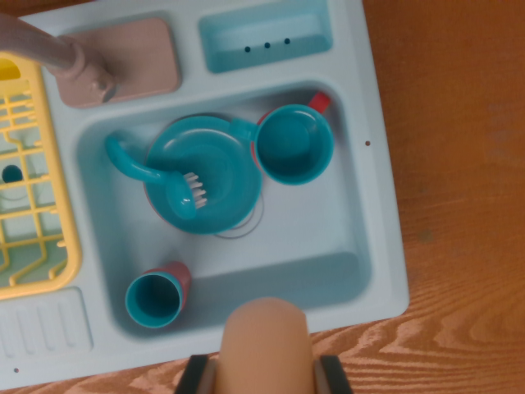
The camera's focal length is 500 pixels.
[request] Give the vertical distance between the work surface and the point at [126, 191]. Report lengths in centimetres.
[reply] 4.1
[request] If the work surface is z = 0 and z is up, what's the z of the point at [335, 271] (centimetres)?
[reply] 4.9
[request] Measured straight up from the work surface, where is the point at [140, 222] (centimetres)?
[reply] 4.1
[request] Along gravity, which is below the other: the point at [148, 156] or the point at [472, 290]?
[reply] point at [472, 290]
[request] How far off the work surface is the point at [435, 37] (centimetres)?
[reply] 0.0
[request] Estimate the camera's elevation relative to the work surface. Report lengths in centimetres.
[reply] 46.3
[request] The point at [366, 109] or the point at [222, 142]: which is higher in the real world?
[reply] point at [366, 109]
